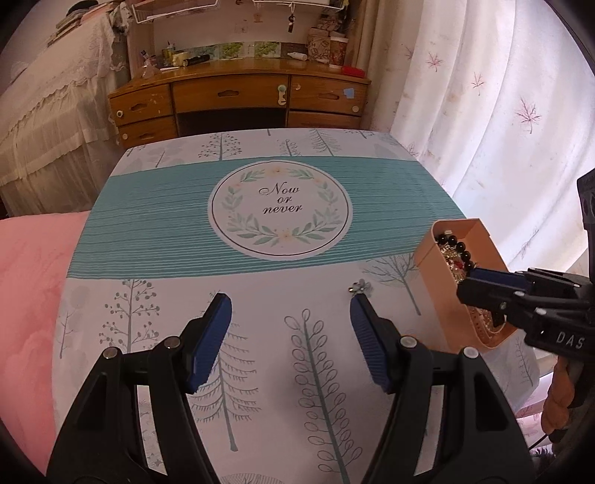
Q1. Which one's nearer, the surface at (x=401, y=92) or the surface at (x=266, y=308)? Answer in a sentence.
A1. It looks like the surface at (x=266, y=308) is nearer.

Q2. By what amount is the surface at (x=220, y=423) deeper than the surface at (x=446, y=357)? Tell me briefly.
A2. About 7.6 centimeters further away.

Q3. Give the depth of the surface at (x=329, y=71) relative to the camera. Tell me briefly.
A3. Around 81.5 centimeters.

Q4. Quick sanity check: the surface at (x=393, y=270) more than 17 centimeters out from the camera?
A4. Yes

